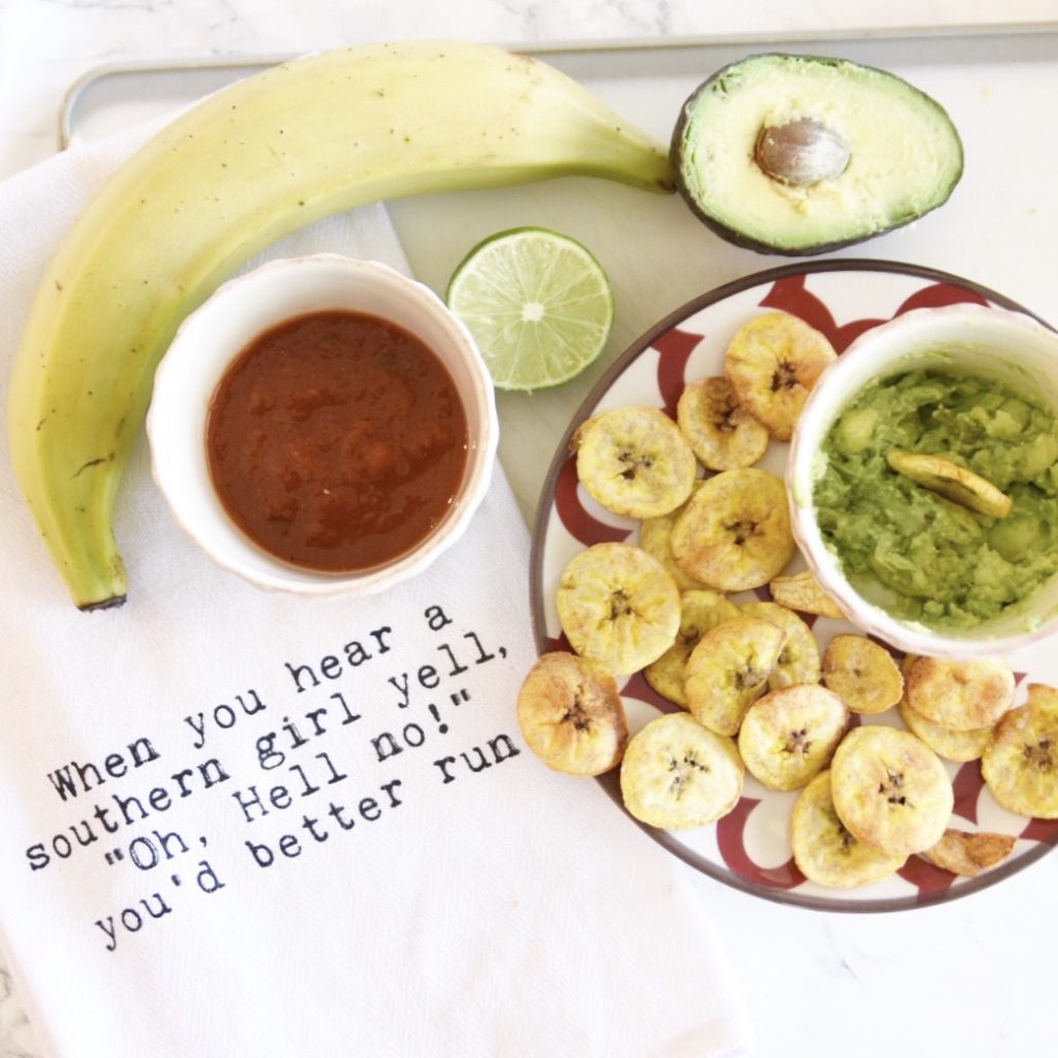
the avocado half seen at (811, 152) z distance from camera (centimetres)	55.0
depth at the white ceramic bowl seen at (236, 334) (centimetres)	54.4
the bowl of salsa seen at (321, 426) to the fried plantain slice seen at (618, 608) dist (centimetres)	11.0
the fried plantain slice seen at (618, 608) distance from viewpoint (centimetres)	56.4
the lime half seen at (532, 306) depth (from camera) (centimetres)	58.0
